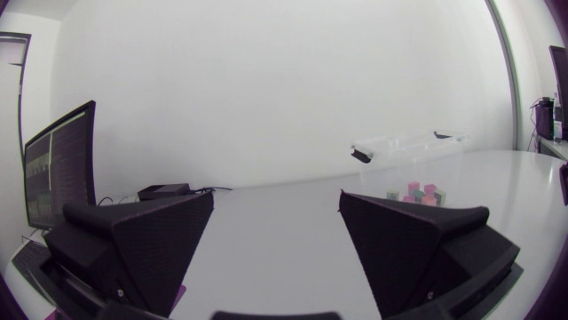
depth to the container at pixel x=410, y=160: 0.327 m
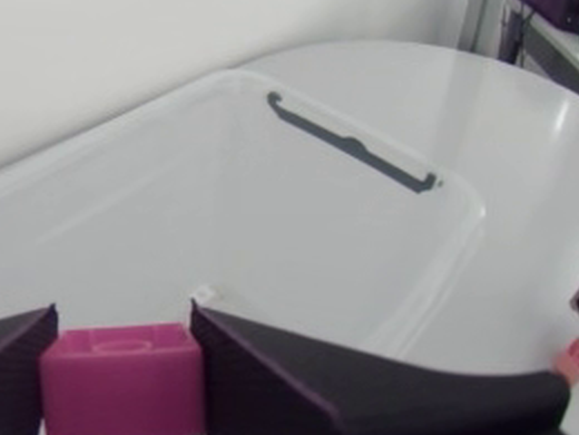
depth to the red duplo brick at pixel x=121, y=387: 0.087 m
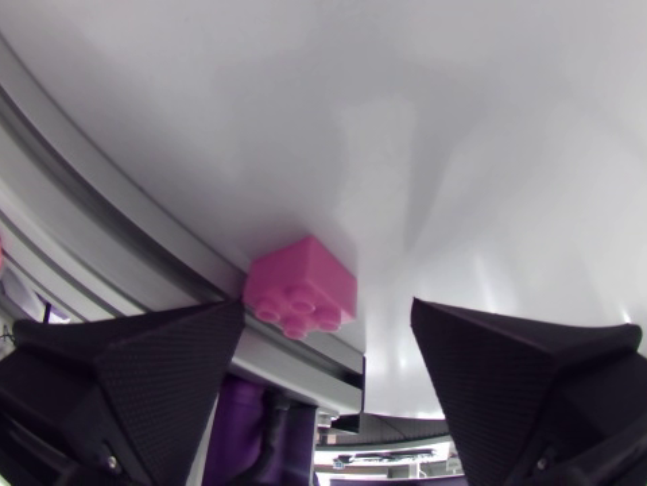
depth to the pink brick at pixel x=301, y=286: 0.099 m
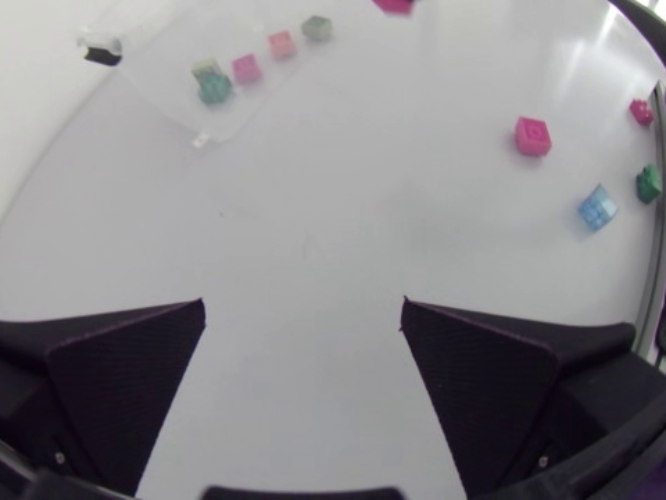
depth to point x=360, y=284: 0.249 m
